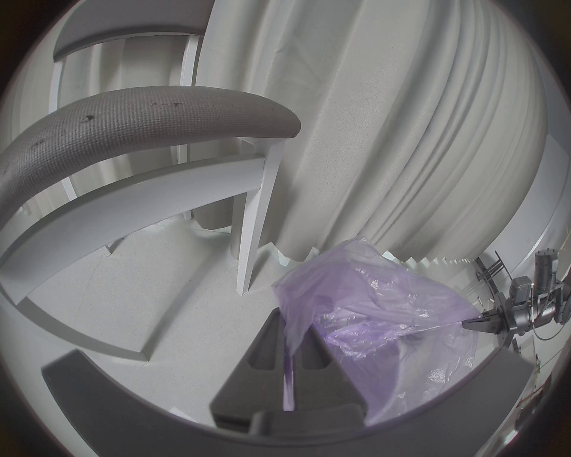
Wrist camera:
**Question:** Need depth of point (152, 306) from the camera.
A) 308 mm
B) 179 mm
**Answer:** A) 308 mm

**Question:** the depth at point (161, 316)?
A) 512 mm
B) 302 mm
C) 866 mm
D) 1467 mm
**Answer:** B) 302 mm

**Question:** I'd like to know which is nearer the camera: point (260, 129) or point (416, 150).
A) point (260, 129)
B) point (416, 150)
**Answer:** A) point (260, 129)

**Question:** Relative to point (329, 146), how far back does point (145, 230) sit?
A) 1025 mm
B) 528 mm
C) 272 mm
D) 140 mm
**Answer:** D) 140 mm

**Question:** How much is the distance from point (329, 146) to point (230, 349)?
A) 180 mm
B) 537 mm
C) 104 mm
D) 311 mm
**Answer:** B) 537 mm

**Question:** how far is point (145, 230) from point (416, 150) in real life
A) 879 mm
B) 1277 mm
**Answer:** A) 879 mm

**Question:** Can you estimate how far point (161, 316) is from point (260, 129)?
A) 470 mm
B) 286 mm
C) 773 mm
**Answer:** A) 470 mm

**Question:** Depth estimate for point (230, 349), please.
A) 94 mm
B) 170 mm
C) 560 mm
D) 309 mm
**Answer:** D) 309 mm

